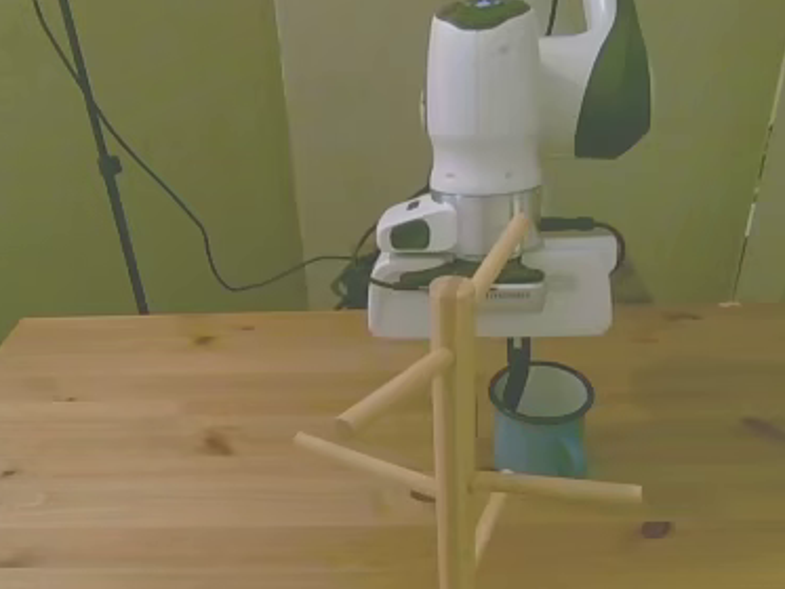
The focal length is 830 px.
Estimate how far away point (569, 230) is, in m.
0.655
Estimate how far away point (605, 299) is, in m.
0.657
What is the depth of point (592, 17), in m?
0.680
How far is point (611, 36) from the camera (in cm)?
64.7
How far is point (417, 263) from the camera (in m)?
0.652
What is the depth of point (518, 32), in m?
0.570
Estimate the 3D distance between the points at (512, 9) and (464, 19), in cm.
3.5
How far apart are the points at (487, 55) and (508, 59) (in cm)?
1.5
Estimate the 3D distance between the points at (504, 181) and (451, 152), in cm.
4.4
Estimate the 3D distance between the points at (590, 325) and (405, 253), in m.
0.161
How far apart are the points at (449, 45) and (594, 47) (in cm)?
13.8
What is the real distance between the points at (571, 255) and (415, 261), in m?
0.122
